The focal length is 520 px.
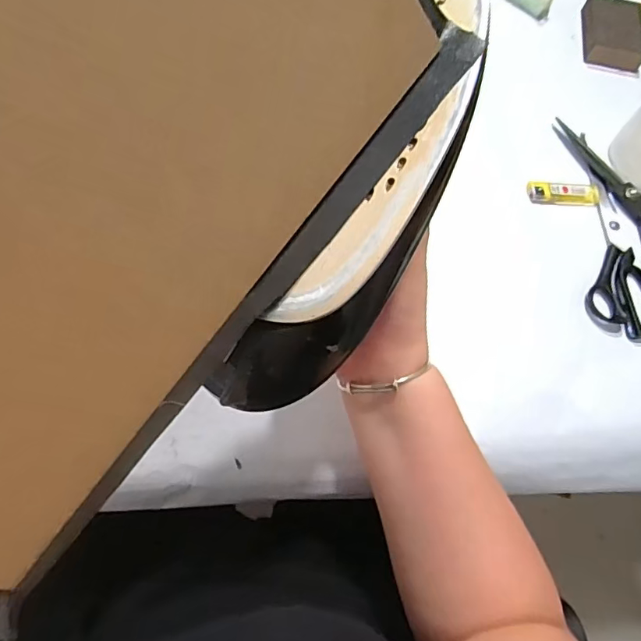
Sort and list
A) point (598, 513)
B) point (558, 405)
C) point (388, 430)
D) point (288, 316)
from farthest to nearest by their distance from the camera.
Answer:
1. point (598, 513)
2. point (558, 405)
3. point (388, 430)
4. point (288, 316)

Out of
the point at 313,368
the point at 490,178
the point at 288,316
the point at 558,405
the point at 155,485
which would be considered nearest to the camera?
the point at 288,316

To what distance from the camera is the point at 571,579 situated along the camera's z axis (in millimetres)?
1223

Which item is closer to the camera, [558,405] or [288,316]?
[288,316]

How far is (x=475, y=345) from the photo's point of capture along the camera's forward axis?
1.745 feet

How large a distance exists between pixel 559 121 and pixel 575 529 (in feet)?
3.43

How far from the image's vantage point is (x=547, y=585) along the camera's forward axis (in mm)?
373

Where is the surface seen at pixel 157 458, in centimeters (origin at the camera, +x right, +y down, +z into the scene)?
(-12.9, 10.9, 41.4)

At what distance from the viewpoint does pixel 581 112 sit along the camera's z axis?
24.34 inches

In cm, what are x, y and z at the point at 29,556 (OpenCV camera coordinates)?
(-24.2, 19.6, 43.8)

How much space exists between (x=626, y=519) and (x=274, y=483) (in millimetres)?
1127

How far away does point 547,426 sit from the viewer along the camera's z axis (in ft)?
1.54

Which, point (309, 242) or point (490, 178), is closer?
point (309, 242)

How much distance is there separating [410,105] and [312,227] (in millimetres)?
71

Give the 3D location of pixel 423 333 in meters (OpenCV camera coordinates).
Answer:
(0.070, 0.009, 0.354)

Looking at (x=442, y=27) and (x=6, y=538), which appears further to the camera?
(x=6, y=538)

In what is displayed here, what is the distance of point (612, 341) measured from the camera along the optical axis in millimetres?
504

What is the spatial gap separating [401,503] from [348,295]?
0.20m

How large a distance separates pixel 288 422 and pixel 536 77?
526mm

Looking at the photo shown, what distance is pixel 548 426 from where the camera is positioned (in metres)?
0.47

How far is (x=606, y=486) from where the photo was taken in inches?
18.81

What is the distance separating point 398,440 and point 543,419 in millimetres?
192

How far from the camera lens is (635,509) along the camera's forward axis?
47.20 inches
